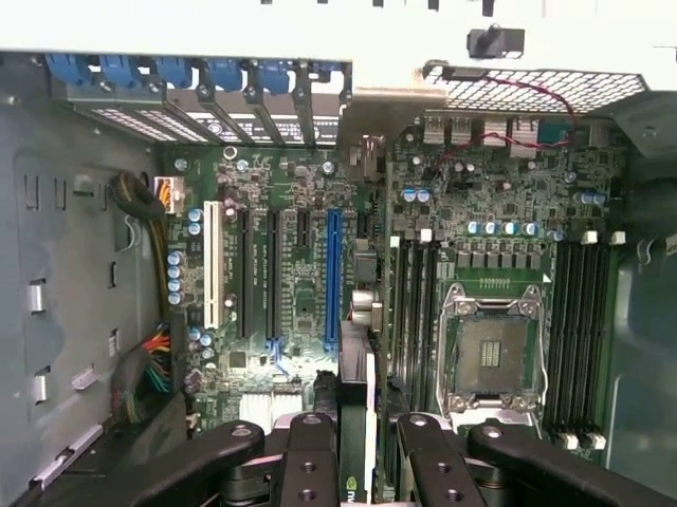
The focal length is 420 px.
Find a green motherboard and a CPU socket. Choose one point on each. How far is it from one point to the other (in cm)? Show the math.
Green motherboard: at (307, 306), depth ≈ 29.5 cm
CPU socket: at (491, 354), depth ≈ 30.1 cm
Gap in the image plane ≈ 13.8 cm
Depth gap = 30.1 - 29.5 = 0.6 cm
Straight-line distance = √(gap in the image plane² + depth gap²) = √(13.8² + 0.6²) = 13.8 cm
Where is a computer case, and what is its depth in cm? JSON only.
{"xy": [62, 264], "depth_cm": 18.7}
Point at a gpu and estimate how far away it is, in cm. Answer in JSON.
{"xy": [354, 396], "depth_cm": 12.6}
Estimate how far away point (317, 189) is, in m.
0.29
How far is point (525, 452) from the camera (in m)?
0.09
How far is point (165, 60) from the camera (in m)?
0.16
